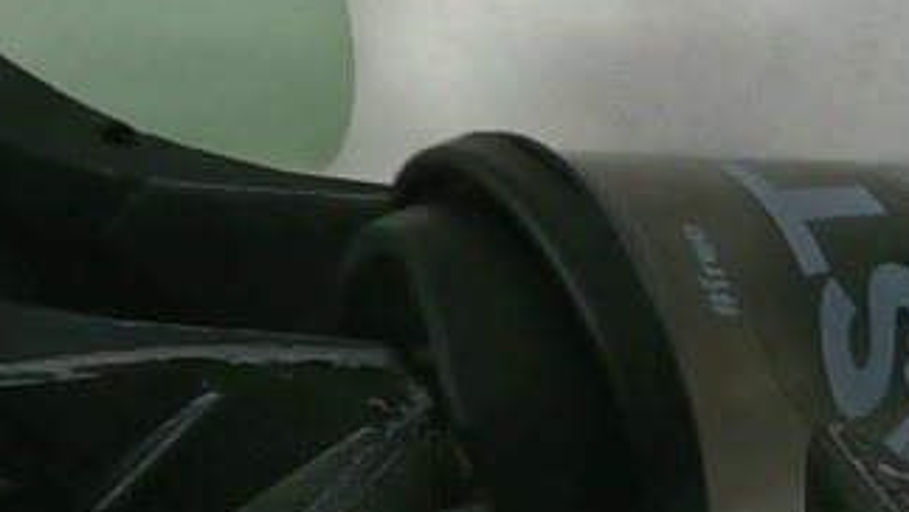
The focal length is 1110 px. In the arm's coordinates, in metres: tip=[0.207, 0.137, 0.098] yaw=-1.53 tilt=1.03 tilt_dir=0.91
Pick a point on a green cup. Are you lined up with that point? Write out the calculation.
Green cup: at (201, 29)
Spot straight below the gripper: (603, 397)
Offset right in the picture ≈ -0.296 m
Offset up in the picture ≈ 0.028 m
Picture right, in the arm's axes = (cos(yaw), sin(yaw)) = (cos(-1.53), sin(-1.53)) = (0.041, -0.999)
Picture up, in the arm's axes = (-sin(yaw), cos(yaw)) = (0.999, 0.041)
Move = offset right · picture right + offset up · picture up = -0.296 · (0.041, -0.999) + 0.028 · (0.999, 0.041) = (0.016, 0.297) m
Target = tip + move = (0.207, 0.137) + (0.016, 0.297) = (0.223, 0.434) m
Distance to move = √(0.016² + 0.297²) = 0.297 m
Lined up (within 0.02 m)? 0.297 ≥ 0.02, so no
